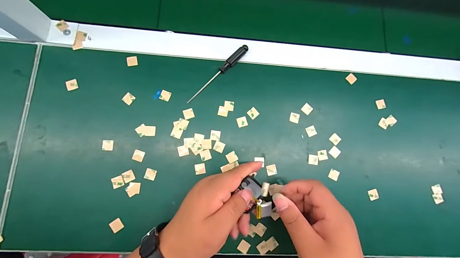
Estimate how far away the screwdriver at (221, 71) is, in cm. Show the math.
Edge pixels: (186, 103), (247, 46)
Real span across the view ≈ 13.5 cm
Span in pixels = sqrt((247 - 186)^2 + (103 - 46)^2) = 83 px
Focal length ≈ 190 px
Distance from the camera = focal length * real span / span in pixels = 190 * 13.5 / 83 = 30.9 cm
